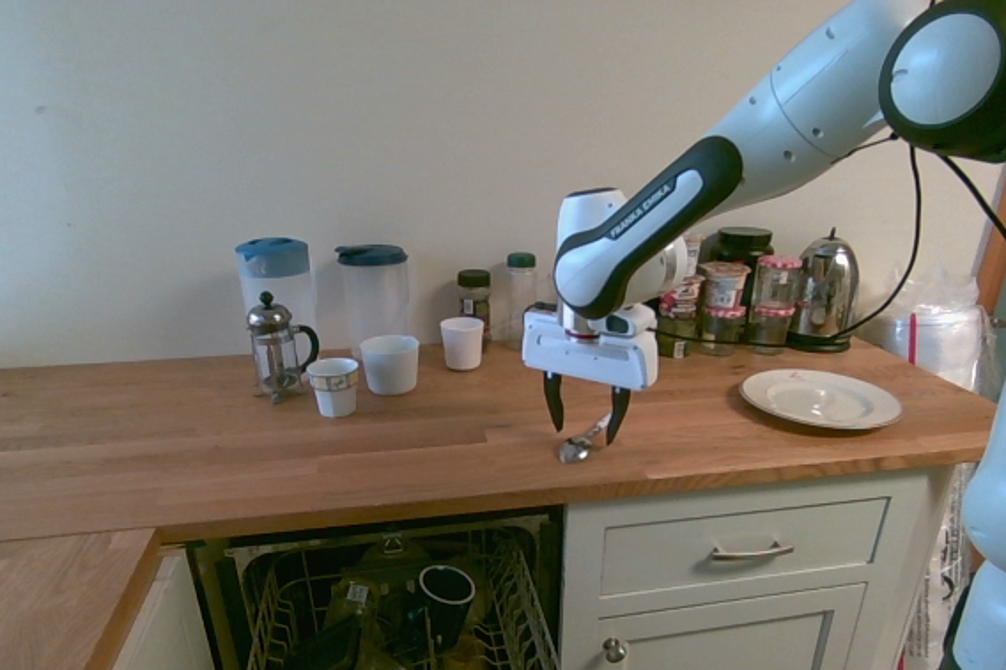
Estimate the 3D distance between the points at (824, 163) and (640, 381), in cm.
35.8
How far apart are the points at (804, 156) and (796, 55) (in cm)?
8.5
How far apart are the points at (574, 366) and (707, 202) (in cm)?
35.2
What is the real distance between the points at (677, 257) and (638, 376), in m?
0.170
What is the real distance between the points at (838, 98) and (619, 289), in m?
0.267
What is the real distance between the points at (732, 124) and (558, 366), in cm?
41.8
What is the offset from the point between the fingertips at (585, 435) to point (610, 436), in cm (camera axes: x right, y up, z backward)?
3.1, -0.2, 3.7
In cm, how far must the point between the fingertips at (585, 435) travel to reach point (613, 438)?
5.1
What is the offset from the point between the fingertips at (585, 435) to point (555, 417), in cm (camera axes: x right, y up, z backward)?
-4.4, 2.6, -0.7
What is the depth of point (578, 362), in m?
0.985
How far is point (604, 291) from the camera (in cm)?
77.6
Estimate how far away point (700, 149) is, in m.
0.668
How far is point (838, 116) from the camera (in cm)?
60.7
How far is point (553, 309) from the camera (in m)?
0.990
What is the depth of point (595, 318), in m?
0.811
